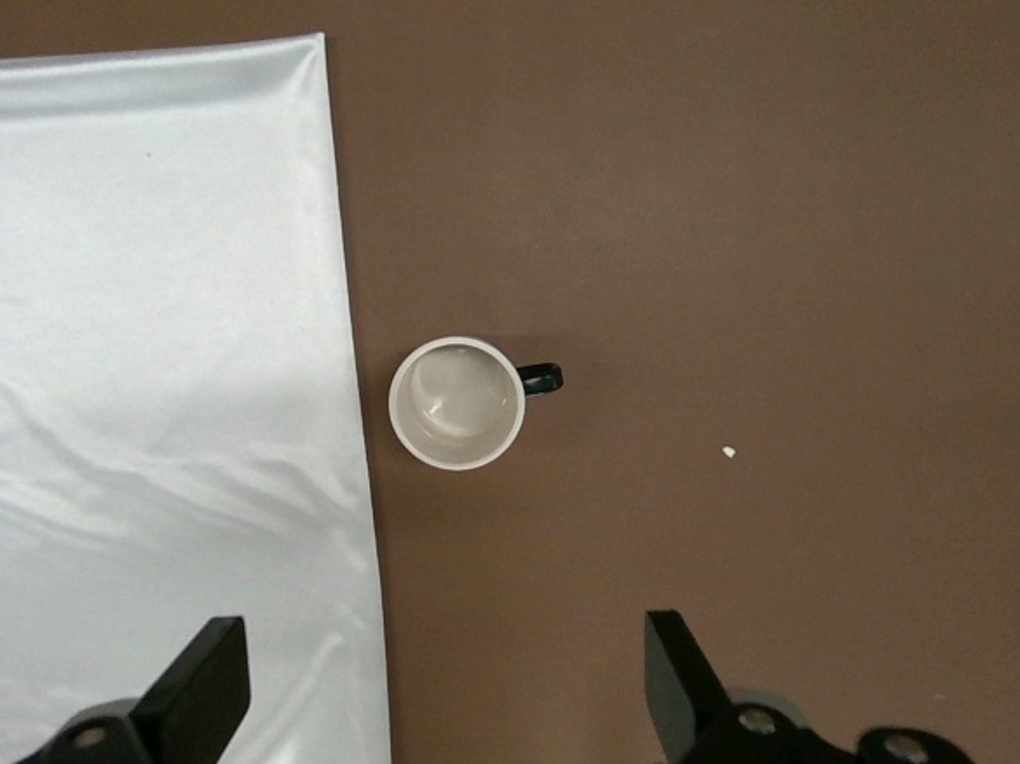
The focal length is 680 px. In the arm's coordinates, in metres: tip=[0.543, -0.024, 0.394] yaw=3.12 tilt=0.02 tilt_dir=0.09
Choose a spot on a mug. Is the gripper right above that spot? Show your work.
Mug: pixel (459, 393)
Going straight down, the gripper lands at: (485, 393)
Offset right in the image ≈ -0.021 m
Offset up in the image ≈ 0.001 m
Image right, in the arm's axes = (cos(yaw), sin(yaw)) = (cos(3.12), sin(3.12)) = (-1.000, 0.022)
Image up, in the arm's axes = (-sin(yaw), cos(yaw)) = (-0.022, -1.000)
Move = offset right * image right + offset up * image up = -0.021 * (-1.000, 0.022) + 0.001 * (-0.022, -1.000) = (0.021, -0.001) m
New position = tip + move = (0.543, -0.024) + (0.021, -0.001) = (0.564, -0.025) m
Distance to move = sqrt(0.021^2 + (-0.001)^2) = 0.021 m
Lined up (within 0.02 m)? 0.021 >= 0.02, so no
